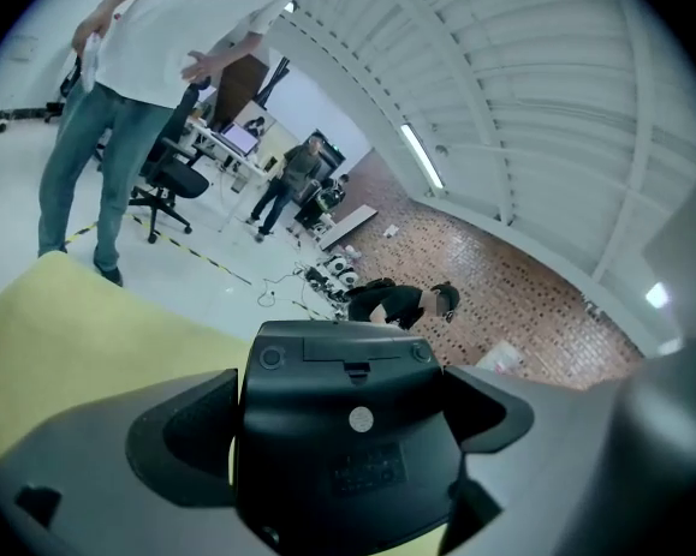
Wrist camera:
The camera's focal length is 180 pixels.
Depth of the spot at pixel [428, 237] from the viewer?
3.17 m
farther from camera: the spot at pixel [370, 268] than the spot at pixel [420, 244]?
Yes
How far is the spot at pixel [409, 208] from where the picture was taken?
3.89 m
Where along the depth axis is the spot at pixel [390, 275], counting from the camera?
3.37 m
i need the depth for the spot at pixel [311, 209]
3.36 m
